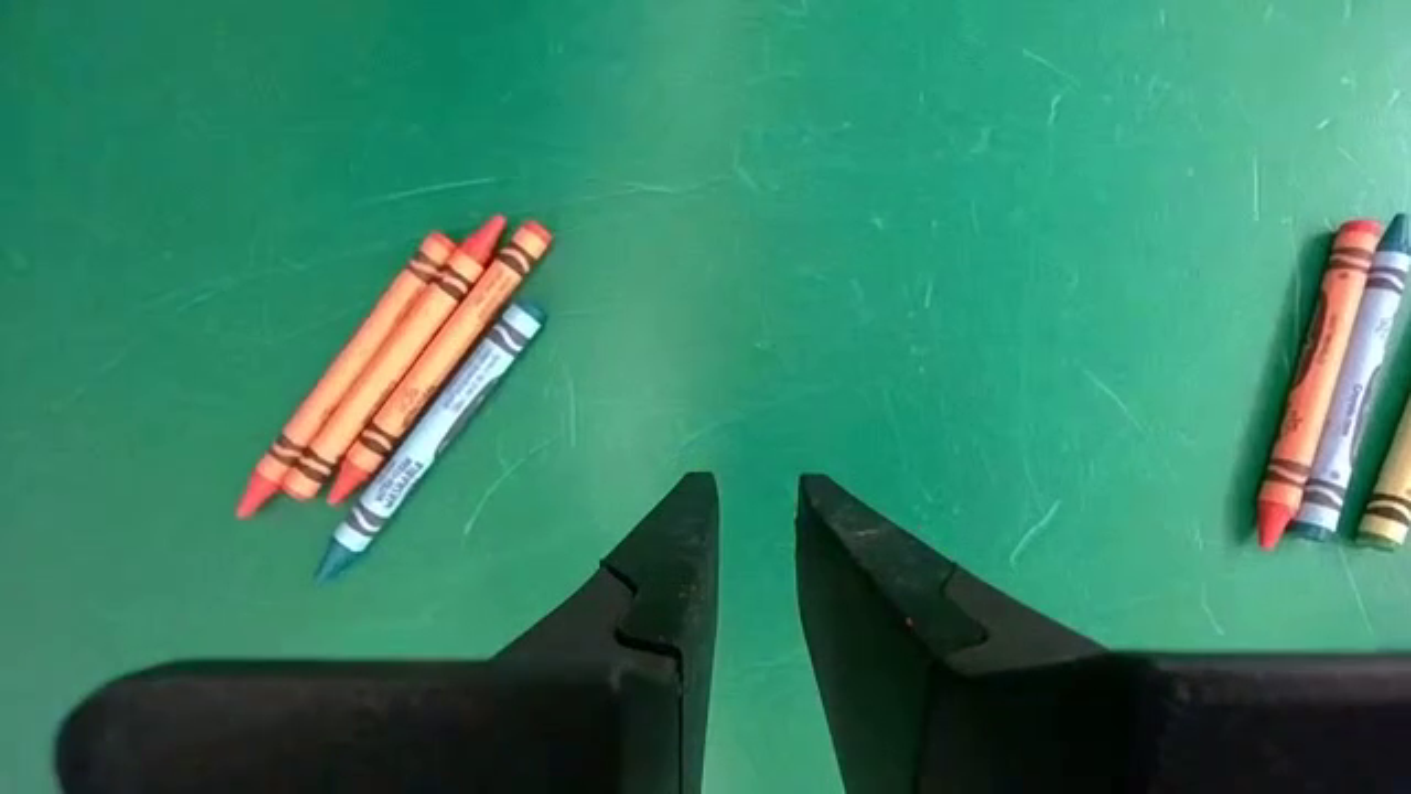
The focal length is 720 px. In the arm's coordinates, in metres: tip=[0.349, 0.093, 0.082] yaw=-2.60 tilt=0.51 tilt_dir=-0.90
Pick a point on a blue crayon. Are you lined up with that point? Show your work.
Blue crayon: pixel (516, 327)
Going straight down, the gripper lands at: (764, 505)
Gap right in the image ≈ -0.065 m
Gap up in the image ≈ 0.046 m
Image right, in the arm's axes = (cos(yaw), sin(yaw)) = (cos(-2.60), sin(-2.60)) = (-0.857, -0.516)
Image up, in the arm's axes = (-sin(yaw), cos(yaw)) = (0.516, -0.857)
Move = gap right × image right + gap up × image up = -0.065 × (-0.857, -0.516) + 0.046 × (0.516, -0.857) = (0.079, -0.006) m
Goal = tip + move = (0.349, 0.093) + (0.079, -0.006) = (0.428, 0.087) m
Length of the move = √(0.079² + (-0.006)²) = 0.079 m
Lined up (within 0.02 m)? 0.079 ≥ 0.02, so no
